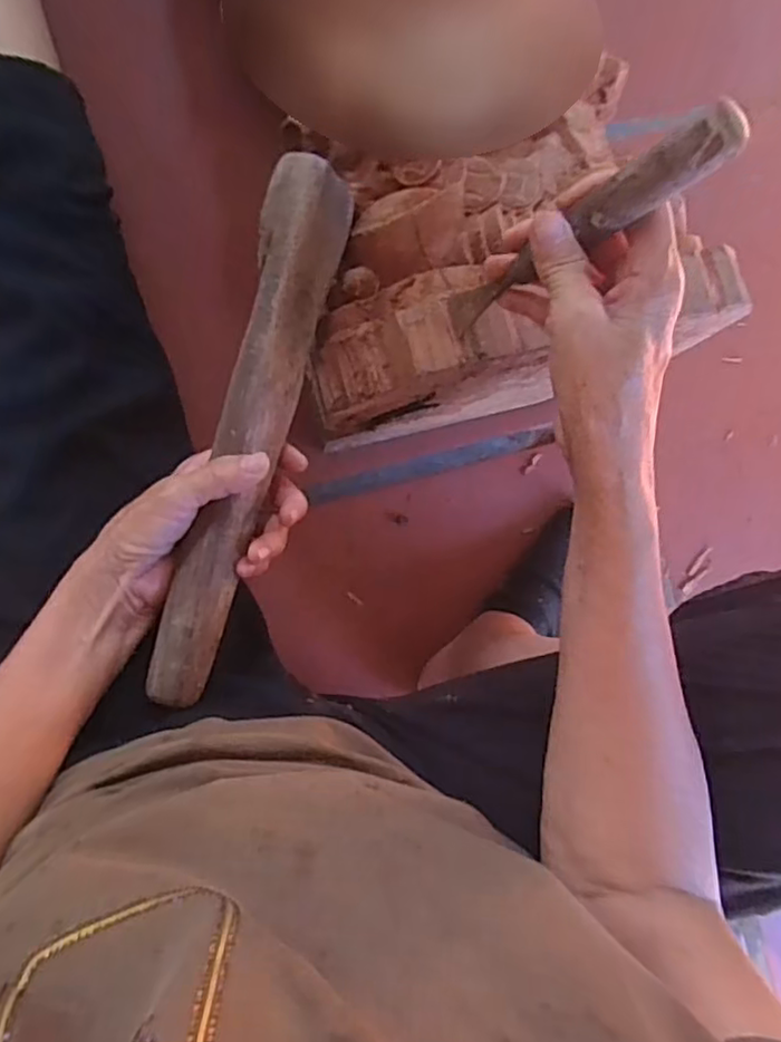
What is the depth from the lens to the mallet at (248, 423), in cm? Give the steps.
Opposite edges: (321, 157), (185, 708)
Actual size parallel to the image plane ≈ 34.4 cm
Size in pixels = sqrt((321 - 185)^2 + (708 - 157)^2) = 568 px
Focal length ≈ 690 px
Distance from the camera = focal length * actual size / size in pixels = 690 * 34.4 / 568 = 41.8 cm
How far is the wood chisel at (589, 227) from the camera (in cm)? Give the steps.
Opposite edges: (452, 321), (746, 113)
Actual size parallel to the image plane ≈ 17.7 cm
Size in pixels = sqrt((746 - 452)^2 + (321 - 113)^2) = 360 px
Distance from the camera = focal length * actual size / size in pixels = 690 * 17.7 / 360 = 33.9 cm
